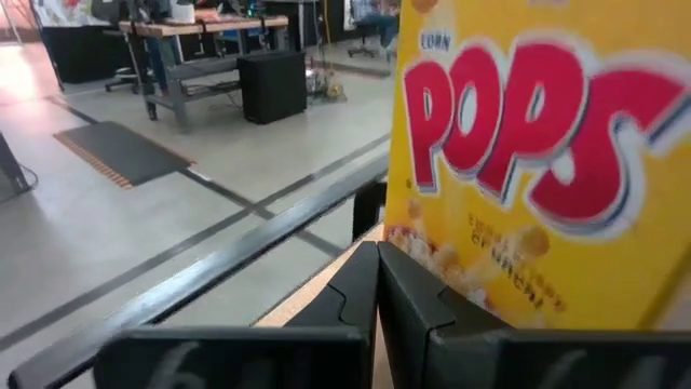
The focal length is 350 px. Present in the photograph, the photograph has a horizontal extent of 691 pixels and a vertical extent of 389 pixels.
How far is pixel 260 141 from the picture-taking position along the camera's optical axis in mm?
2760

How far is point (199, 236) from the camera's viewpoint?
1749 mm

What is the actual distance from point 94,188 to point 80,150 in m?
0.69

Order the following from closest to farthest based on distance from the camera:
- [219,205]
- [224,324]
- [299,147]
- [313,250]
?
[224,324] → [313,250] → [219,205] → [299,147]

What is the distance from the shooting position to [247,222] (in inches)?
72.70

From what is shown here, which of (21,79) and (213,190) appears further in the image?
(21,79)

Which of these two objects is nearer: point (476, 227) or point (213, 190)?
point (476, 227)

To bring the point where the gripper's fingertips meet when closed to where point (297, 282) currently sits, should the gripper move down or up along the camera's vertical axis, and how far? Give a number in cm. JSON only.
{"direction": "down", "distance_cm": 34.4}

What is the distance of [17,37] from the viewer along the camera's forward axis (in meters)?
4.00

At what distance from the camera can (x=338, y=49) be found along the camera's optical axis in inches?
204.89

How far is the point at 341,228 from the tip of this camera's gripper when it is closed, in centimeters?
170.1

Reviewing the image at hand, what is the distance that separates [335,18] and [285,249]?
12.685ft

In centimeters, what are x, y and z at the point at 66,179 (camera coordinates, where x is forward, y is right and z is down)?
(222.3, -181.0, -11.3)

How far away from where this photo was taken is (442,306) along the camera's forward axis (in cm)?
6.6

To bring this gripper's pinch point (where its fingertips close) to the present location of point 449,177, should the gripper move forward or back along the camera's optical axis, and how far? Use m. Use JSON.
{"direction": "back", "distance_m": 0.019}

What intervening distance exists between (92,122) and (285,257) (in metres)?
2.63

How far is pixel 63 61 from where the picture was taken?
12.484 ft

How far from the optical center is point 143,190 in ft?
6.93

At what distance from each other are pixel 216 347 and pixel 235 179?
90.94 inches

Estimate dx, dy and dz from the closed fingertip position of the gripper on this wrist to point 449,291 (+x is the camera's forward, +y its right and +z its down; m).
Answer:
(-0.037, 0.011, 0.000)

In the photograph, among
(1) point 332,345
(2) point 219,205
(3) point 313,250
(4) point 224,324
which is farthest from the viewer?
(2) point 219,205

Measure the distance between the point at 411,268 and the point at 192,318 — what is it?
1.47 m

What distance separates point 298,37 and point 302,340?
4.02m

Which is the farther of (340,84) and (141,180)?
(340,84)

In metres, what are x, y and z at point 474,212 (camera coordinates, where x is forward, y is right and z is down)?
(0.086, 0.031, 0.004)

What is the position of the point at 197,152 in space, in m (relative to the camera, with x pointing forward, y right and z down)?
(2.559, -1.108, -0.328)

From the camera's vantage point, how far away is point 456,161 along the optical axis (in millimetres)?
88
